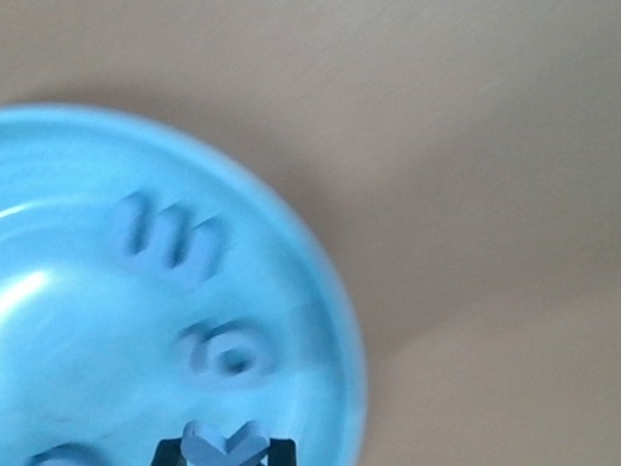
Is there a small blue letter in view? Yes.
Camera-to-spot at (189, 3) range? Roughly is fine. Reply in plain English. Looking through the camera, the spot at (189, 3) is about 183 millimeters away.
